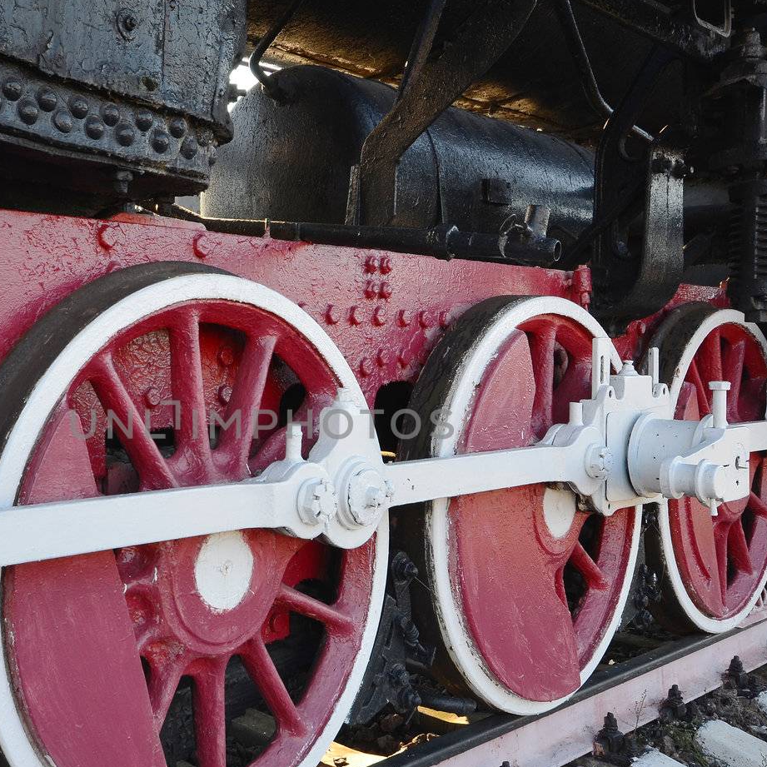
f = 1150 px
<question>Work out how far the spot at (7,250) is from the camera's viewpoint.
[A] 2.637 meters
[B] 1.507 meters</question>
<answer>A</answer>
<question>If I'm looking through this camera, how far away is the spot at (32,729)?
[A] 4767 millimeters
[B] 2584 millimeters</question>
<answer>B</answer>
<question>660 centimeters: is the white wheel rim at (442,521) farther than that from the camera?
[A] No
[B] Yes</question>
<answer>A</answer>
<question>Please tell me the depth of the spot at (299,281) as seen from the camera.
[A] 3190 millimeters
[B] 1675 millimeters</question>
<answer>A</answer>
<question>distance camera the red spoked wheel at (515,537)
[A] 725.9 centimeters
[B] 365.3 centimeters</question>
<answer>B</answer>
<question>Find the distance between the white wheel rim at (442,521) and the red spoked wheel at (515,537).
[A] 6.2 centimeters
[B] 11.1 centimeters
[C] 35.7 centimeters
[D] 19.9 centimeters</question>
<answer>C</answer>
